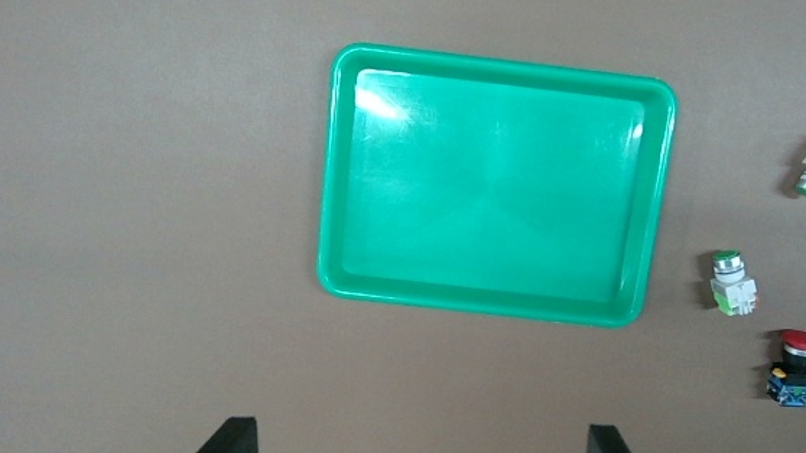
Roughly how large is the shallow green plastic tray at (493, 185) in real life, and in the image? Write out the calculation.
Real size ≈ 33.6 cm
Edge pixels: (325, 166), (659, 206)
Apparent size = sqrt((659 - 325)^2 + (206 - 166)^2) = 336 px
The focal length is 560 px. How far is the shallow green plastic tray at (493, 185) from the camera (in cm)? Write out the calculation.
Depth = focal length * real size / apparent size = 560 * 33.6 / 336 = 56.0 cm
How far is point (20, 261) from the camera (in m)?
0.593
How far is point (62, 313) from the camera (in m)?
0.604
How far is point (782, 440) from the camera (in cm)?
64.0
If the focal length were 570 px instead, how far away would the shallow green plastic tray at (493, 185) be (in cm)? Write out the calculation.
Depth = focal length * real size / apparent size = 570 * 33.6 / 336 = 57.0 cm
